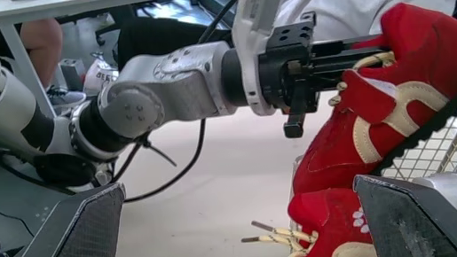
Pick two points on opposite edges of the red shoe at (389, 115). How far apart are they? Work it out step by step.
True size ≈ 6.1 cm
Endpoints: (342, 81), (423, 139)
Apparent size = √((423 - 342)² + (139 - 81)²) = 100 px
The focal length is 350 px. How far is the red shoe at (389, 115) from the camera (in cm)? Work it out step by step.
Depth = focal length × true size / apparent size = 350 × 6.1 / 100 = 21.4 cm
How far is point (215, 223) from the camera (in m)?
0.425
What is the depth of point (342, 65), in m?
0.236
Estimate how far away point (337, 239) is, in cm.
20.8
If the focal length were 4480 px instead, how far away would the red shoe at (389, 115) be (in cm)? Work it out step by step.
Depth = focal length × true size / apparent size = 4480 × 6.1 / 100 = 273.3 cm
